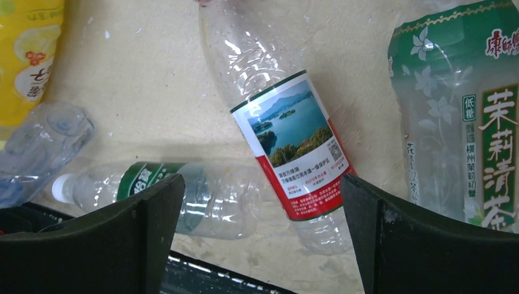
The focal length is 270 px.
fingertips → the yellow bottle (cm):
24
